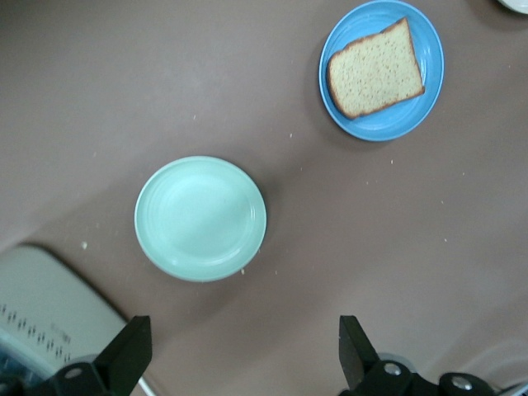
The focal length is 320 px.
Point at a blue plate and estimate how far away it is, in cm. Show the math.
Pixel: (391, 123)
Edges: (319, 70), (443, 70)
Span in pixels = 443 - 319 = 124 px
True span ≈ 19.8 cm
Distance = focal length * true span / span in pixels = 320 * 19.8 / 124 = 51.1 cm
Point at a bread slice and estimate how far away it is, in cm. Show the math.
Pixel: (373, 74)
Edges: (329, 87), (414, 55)
Span in pixels = sqrt((414 - 329)^2 + (87 - 55)^2) = 91 px
True span ≈ 13.9 cm
Distance = focal length * true span / span in pixels = 320 * 13.9 / 91 = 48.9 cm
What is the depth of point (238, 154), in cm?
49.7
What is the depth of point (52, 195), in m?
0.472
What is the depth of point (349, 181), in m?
0.534
